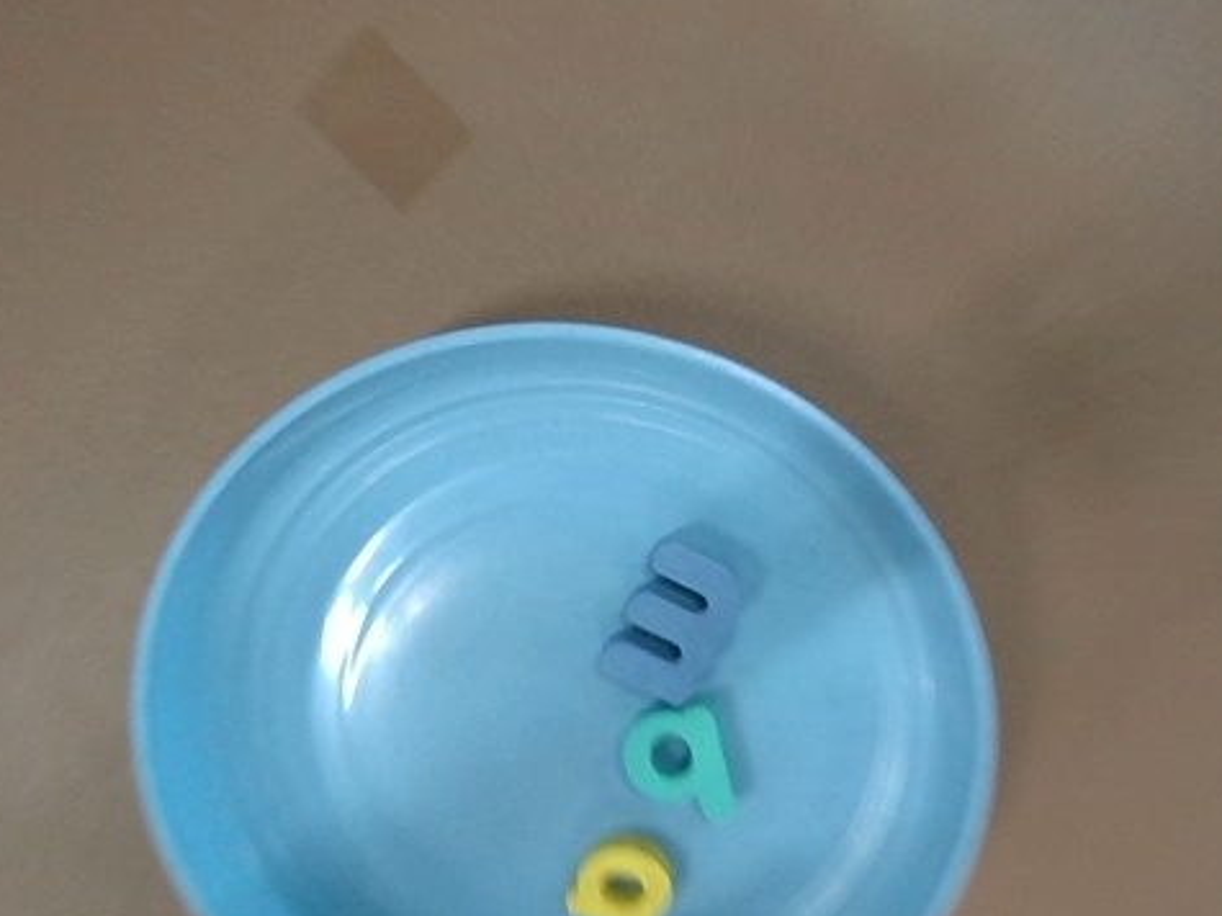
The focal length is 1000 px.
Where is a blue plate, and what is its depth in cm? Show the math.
Pixel: (387, 675)
Edge pixels: (132, 719), (994, 719)
Size in the image = 994 - 132 = 862 px
Real size ≈ 19.6 cm
Depth = focal length × real size / size in the image = 1000 × 19.6 / 862 = 22.7 cm
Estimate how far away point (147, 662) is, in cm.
21.9
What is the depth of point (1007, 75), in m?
0.216
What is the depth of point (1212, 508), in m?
0.244
